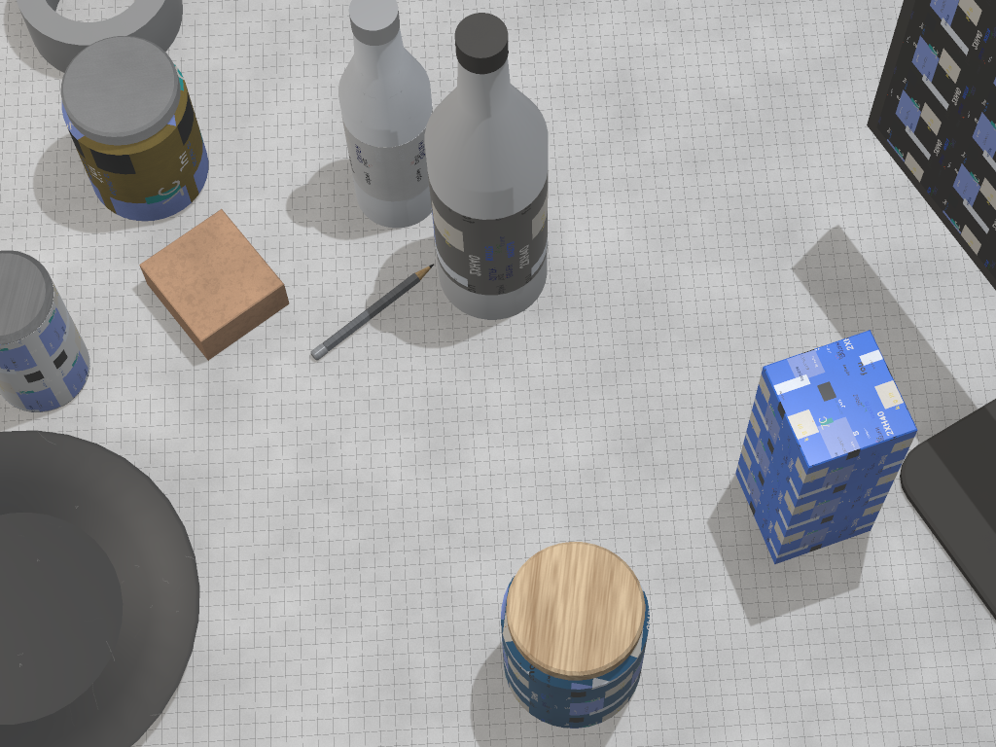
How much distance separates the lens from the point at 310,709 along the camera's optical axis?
4.234ft

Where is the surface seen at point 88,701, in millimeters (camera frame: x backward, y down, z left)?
(-1289, 210, 262)

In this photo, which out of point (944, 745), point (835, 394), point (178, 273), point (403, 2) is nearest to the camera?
point (835, 394)

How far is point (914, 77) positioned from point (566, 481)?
1.155 feet

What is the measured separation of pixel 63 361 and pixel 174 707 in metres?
0.238

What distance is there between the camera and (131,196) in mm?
1391

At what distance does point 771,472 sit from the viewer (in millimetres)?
1246

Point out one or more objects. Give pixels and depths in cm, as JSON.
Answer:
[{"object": "box", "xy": [215, 284], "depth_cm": 137.3}, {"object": "jar", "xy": [134, 127], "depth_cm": 132.1}]

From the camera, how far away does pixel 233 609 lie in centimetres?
131.8

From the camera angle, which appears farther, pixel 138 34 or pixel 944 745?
pixel 138 34

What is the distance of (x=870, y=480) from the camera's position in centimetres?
122.3

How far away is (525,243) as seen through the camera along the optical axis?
130.6 cm

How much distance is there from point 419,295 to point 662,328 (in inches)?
6.70

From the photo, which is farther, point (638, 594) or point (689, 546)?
point (689, 546)

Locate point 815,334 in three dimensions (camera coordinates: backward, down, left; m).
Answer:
(-1.387, -0.027, -0.218)

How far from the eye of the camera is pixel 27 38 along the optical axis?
4.896ft

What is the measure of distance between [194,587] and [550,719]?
24.5cm

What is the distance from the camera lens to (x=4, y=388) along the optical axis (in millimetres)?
1340
